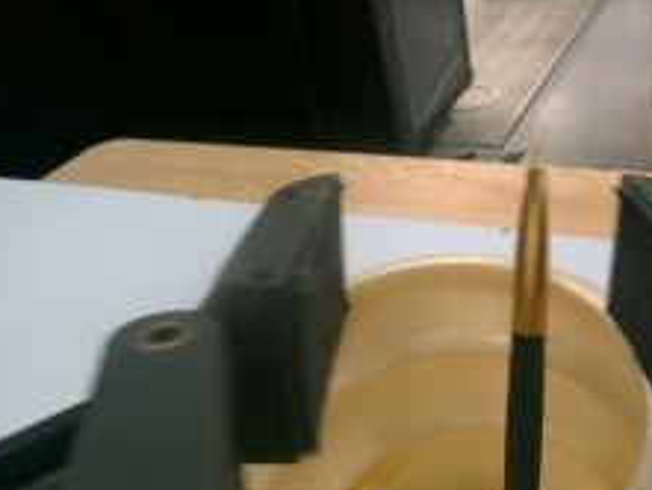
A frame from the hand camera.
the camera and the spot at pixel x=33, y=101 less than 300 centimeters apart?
yes
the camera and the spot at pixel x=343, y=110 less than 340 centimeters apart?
yes
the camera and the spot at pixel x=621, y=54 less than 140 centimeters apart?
no
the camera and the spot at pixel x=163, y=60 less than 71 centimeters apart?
no
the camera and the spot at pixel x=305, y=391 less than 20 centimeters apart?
yes
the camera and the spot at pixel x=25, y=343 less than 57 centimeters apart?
yes
